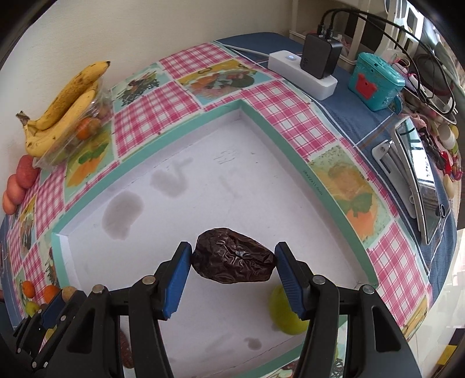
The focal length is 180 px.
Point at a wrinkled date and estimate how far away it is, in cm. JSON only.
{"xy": [234, 259], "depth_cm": 9.6}
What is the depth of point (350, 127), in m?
0.188
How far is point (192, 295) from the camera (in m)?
0.139
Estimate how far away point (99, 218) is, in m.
0.168
